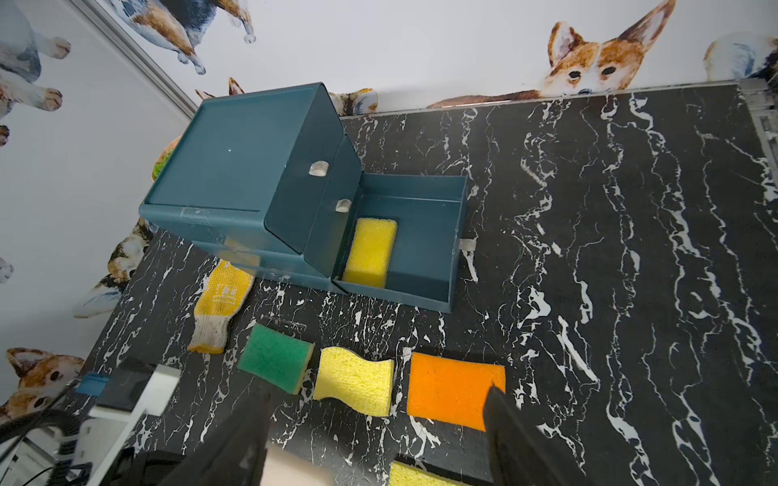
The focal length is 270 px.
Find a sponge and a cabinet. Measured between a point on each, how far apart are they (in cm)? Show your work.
Sponge: at (371, 248), depth ≈ 45.1 cm
Cabinet: at (227, 159), depth ≈ 32.5 cm
Gap across the image ≈ 19.6 cm
Depth gap = 45.1 − 32.5 = 12.6 cm
Straight-line distance = √(gap across the image² + depth gap²) = √(19.6² + 12.6²) = 23.3 cm
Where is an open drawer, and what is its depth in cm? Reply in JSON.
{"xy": [425, 244], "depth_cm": 44.7}
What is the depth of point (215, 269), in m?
0.545
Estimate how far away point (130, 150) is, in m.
0.665
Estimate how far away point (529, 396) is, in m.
0.328
